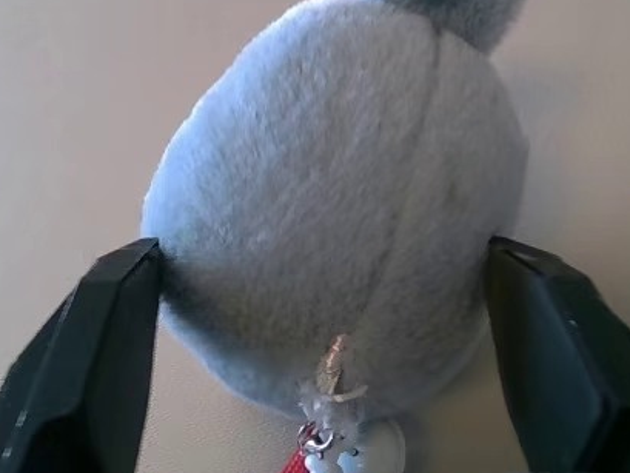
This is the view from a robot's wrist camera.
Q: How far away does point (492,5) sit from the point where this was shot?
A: The depth is 12cm.
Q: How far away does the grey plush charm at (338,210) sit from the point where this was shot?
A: The depth is 11cm.
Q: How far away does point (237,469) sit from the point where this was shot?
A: The depth is 14cm.
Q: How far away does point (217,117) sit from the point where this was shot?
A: The depth is 11cm.
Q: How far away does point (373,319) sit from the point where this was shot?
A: The depth is 11cm.
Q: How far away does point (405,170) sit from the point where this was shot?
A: The depth is 11cm.
